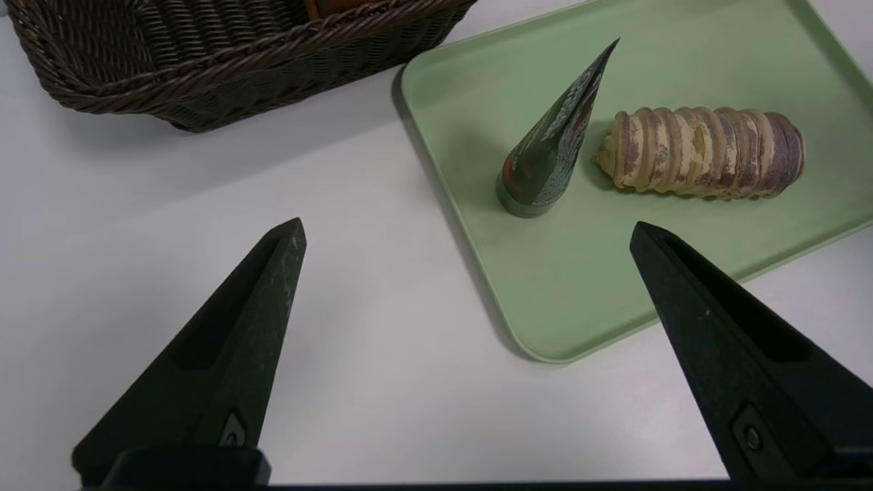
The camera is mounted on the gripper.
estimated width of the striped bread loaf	6.7 cm.
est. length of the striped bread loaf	15.1 cm.
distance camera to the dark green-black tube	23.1 cm.
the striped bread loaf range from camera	31.2 cm.
